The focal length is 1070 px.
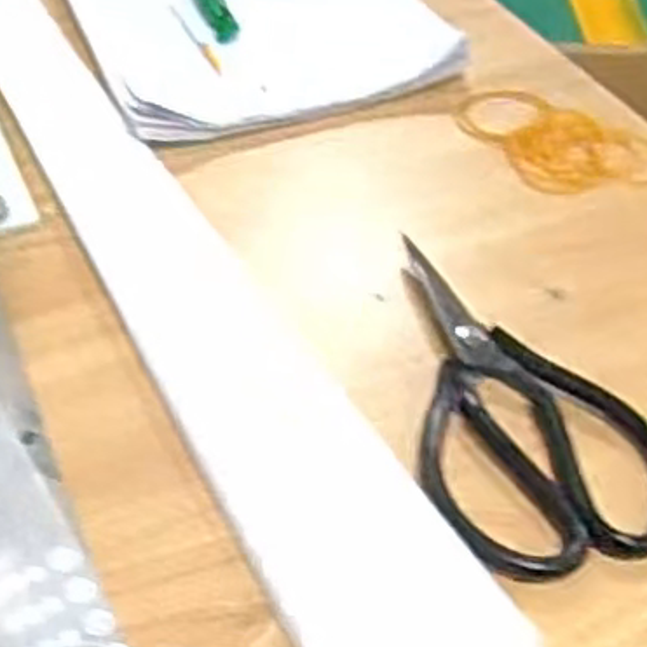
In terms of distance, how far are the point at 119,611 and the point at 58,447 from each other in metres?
0.088

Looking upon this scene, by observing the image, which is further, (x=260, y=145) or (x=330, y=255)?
(x=260, y=145)

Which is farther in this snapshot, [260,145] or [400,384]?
[260,145]

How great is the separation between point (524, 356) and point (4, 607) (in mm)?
250

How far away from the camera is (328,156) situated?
60.0 centimetres

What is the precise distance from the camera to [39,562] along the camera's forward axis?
16.24 inches

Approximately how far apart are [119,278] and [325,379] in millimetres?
118

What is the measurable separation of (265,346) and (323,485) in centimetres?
8.5

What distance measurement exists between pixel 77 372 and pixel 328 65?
0.276m

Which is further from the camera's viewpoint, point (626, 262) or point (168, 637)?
point (626, 262)

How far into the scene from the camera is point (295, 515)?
1.388 ft

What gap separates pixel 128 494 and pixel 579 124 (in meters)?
0.348

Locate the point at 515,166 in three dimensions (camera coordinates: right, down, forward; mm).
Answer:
(104, -86, 607)

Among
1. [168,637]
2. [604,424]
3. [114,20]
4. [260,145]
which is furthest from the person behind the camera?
[114,20]

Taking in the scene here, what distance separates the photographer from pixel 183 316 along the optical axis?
1.655ft

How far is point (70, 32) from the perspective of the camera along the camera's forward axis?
67.9cm

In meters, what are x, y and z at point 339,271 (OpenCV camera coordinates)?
(0.007, -0.026, 0.534)

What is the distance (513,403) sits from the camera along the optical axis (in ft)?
1.558

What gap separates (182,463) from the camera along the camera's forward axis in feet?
1.452

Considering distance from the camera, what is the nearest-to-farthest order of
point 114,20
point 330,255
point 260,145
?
point 330,255 → point 260,145 → point 114,20

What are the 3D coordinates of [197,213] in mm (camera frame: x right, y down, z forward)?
(-66, -58, 560)

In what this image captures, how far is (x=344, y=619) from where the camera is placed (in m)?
0.393

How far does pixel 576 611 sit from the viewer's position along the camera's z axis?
407 mm
